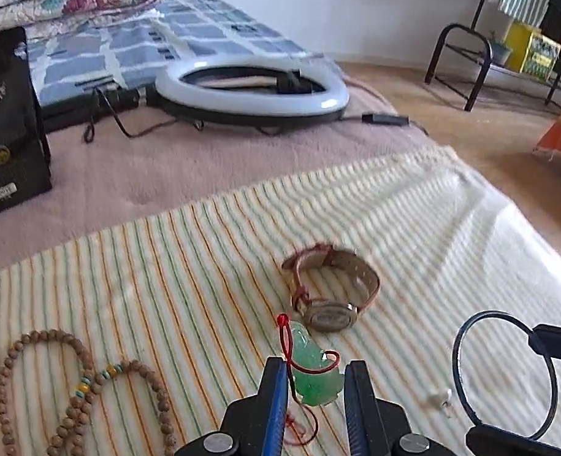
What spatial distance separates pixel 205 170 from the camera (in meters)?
0.35

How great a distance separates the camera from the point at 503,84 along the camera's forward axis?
2.11 m

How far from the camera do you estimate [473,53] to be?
1.65 meters

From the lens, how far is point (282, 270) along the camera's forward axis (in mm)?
258

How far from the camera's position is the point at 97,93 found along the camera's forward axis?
15.67 inches

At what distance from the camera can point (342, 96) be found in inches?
17.88

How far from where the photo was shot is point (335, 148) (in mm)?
405

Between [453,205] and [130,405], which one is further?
[453,205]

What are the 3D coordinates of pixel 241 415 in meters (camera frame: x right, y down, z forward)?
(-0.010, 0.046, 0.084)

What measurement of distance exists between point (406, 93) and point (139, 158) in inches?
60.92

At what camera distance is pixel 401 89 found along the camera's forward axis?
64.45 inches

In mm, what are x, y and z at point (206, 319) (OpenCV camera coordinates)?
(-45, 55, 223)

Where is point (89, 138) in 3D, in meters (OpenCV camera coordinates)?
(-0.211, -0.104, 0.374)

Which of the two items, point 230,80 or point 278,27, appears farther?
point 278,27

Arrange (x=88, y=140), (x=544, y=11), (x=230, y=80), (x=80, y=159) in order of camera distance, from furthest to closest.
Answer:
(x=544, y=11) > (x=230, y=80) > (x=88, y=140) > (x=80, y=159)

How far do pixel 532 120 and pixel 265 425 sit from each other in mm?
2385

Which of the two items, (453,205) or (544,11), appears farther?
(544,11)

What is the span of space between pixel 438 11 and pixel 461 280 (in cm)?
207.6

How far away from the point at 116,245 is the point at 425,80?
196.1 cm

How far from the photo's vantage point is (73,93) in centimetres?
49.6

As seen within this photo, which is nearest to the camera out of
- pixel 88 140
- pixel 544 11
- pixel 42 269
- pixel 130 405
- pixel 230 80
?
pixel 130 405

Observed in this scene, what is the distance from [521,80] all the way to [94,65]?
263.4 cm

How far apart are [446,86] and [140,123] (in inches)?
74.83
